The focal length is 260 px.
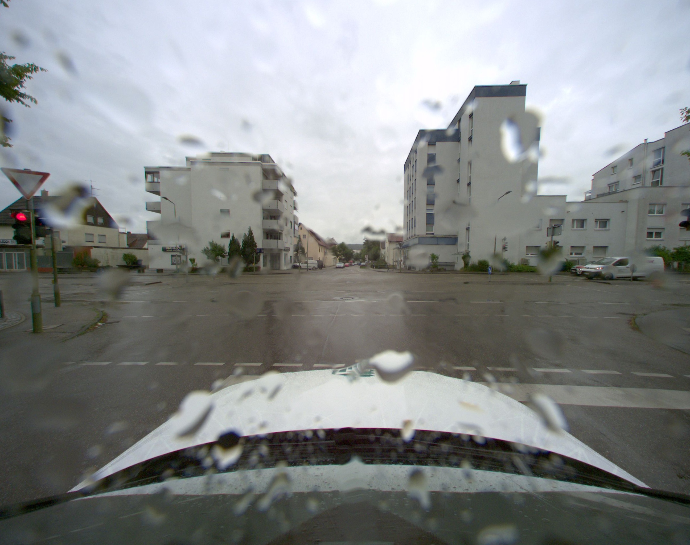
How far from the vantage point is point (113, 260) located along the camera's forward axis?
38253 mm

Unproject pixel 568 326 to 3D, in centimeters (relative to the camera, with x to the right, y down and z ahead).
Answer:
(603, 151, 711)

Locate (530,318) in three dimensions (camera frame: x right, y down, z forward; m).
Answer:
(5.73, 1.50, 8.17)

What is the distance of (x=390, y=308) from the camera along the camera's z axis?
1021 centimetres

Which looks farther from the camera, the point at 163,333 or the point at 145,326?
the point at 145,326

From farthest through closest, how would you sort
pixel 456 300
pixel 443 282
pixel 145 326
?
pixel 443 282 > pixel 456 300 > pixel 145 326

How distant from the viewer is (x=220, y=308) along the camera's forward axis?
1084cm

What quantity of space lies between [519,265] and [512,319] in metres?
25.2

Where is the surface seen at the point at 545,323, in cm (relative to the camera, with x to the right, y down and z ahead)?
(575, 154, 758)

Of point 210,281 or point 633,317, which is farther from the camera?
point 210,281

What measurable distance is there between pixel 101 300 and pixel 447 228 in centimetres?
3637

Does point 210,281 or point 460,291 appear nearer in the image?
point 460,291

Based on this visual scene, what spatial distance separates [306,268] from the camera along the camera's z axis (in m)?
47.3

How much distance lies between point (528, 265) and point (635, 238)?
507 inches

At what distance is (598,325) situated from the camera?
285 inches

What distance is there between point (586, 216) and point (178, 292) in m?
42.8

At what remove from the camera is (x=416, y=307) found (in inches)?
408

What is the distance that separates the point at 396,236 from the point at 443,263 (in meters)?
39.5

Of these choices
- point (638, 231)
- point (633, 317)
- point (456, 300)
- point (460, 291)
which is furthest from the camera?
point (638, 231)

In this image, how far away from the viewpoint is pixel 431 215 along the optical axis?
3677 cm

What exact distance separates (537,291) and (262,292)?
53.6 ft

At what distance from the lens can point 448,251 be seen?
36905 millimetres

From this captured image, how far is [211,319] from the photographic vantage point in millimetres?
8564
